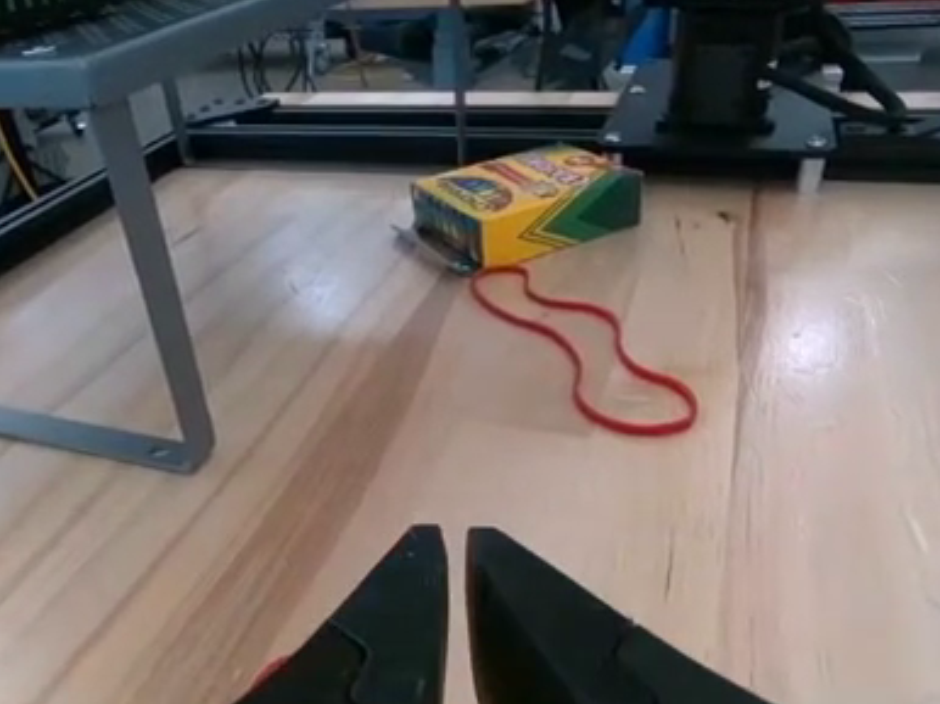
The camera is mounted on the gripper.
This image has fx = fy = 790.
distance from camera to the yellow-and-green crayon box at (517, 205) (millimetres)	383
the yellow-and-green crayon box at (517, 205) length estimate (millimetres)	118
